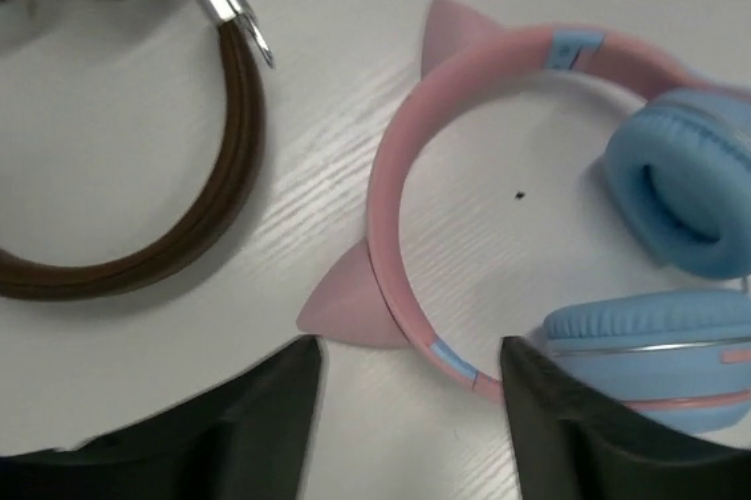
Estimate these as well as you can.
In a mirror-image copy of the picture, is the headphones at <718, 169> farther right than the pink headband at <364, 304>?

No

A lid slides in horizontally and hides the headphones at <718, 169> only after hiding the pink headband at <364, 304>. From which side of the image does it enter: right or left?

Left

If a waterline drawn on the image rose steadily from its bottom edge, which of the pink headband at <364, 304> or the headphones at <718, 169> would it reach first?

The pink headband

